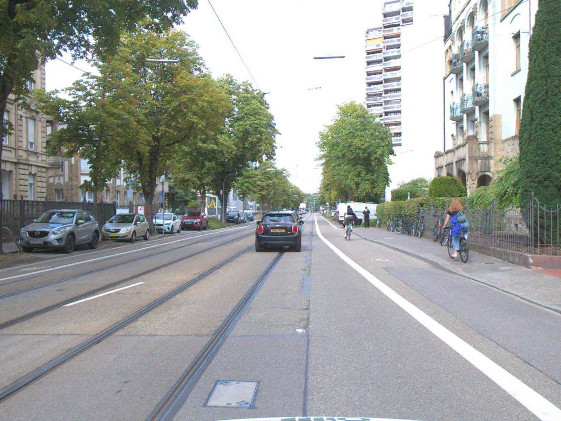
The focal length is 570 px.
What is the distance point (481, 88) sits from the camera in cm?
3674

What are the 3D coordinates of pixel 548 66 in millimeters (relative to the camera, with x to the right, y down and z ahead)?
(7138, -3653, 14897)

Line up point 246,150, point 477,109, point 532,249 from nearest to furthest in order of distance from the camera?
point 532,249
point 477,109
point 246,150

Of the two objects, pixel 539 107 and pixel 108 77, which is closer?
pixel 539 107

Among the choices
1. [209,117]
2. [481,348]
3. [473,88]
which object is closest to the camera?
[481,348]

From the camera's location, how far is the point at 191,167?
54.9 m

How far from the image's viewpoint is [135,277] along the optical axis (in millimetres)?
13253

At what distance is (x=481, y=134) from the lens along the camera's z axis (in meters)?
36.8

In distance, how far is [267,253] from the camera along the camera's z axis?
64.7 ft

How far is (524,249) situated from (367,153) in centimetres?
4740

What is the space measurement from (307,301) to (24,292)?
214 inches

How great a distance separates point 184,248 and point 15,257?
6.45 meters

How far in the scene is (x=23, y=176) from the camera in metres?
40.3

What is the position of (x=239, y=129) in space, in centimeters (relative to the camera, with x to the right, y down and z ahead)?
(-434, -816, 6026)

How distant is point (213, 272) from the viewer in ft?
45.5

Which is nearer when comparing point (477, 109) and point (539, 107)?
point (539, 107)

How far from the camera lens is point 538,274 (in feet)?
41.4

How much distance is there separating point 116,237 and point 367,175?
37646 millimetres

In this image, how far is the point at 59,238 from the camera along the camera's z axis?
21.9 meters

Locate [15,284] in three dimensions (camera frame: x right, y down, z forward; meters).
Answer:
(-5.65, 1.50, 12.26)

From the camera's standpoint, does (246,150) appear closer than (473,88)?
No

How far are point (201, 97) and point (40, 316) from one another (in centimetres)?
2682

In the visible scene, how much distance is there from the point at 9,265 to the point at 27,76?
634 cm
